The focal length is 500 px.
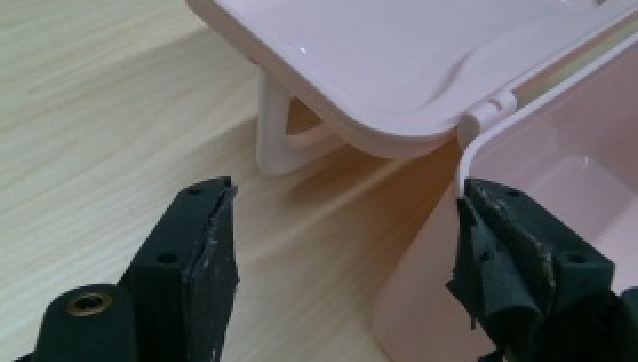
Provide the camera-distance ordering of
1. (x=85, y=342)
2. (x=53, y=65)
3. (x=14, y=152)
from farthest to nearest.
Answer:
(x=53, y=65), (x=14, y=152), (x=85, y=342)

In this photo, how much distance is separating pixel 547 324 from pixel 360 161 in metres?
0.234

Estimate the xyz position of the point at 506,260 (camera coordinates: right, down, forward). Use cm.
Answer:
(3.3, 1.4, 8.8)

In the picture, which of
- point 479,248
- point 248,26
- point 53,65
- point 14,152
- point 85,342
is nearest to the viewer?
point 85,342

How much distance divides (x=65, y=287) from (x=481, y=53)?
221 millimetres

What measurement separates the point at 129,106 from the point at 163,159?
1.79 inches

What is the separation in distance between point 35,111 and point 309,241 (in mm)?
180

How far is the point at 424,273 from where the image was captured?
0.189m

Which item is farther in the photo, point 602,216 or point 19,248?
point 602,216

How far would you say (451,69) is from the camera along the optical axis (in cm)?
22.2

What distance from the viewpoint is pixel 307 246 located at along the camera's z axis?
0.882 feet

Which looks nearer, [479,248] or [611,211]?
[479,248]

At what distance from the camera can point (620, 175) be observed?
32.5 centimetres

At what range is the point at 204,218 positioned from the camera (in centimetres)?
8.5

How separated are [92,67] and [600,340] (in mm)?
320

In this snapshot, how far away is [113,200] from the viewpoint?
10.42 inches

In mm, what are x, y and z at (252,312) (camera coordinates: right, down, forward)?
(-33, 65, 244)

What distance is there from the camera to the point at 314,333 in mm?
243

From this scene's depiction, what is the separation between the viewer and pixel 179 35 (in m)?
0.343

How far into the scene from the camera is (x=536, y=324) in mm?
76

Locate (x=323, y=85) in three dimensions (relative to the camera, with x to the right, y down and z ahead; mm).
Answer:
(1, -34, 177)

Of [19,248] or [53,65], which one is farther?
[53,65]

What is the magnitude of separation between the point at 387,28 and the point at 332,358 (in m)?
0.160
